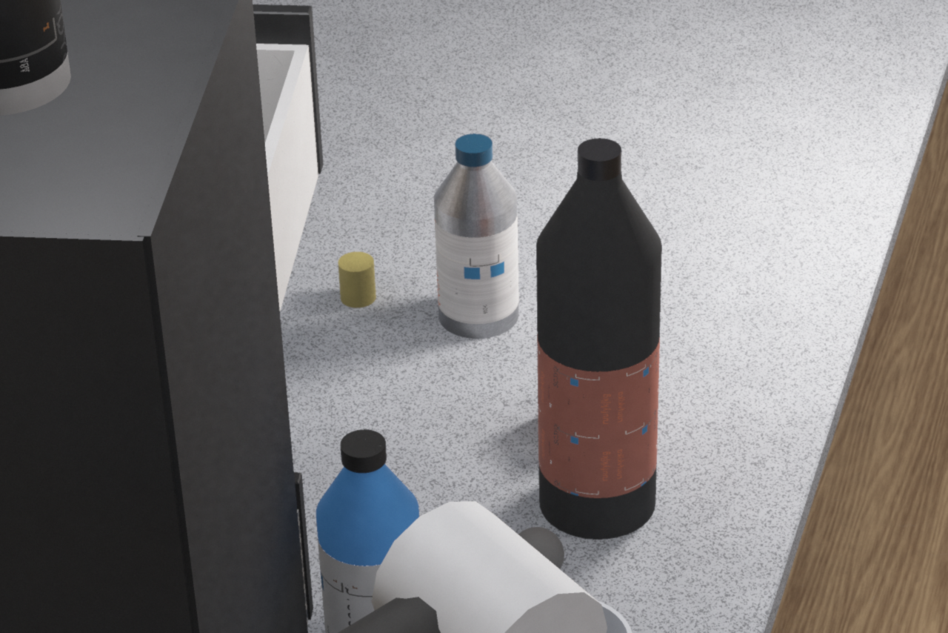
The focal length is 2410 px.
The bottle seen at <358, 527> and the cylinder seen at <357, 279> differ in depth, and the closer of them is the bottle.
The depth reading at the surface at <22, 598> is 4.2ft.
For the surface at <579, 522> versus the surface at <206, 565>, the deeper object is the surface at <579, 522>.
